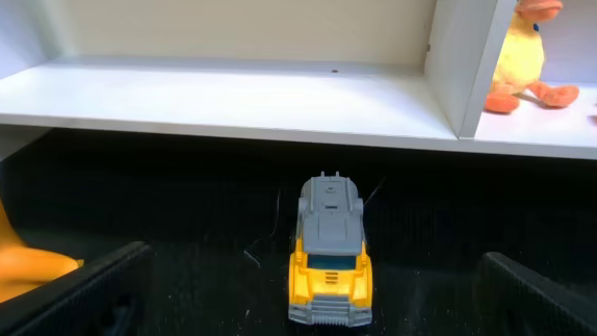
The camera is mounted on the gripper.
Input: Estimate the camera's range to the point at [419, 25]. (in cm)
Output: 42 centimetres.
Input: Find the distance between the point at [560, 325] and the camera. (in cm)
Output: 7 centimetres.
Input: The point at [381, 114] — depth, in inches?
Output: 13 inches.
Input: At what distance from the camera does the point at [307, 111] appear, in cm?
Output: 33 centimetres.
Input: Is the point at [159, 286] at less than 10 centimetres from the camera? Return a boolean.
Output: False
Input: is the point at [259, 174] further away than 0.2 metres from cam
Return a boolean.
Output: True
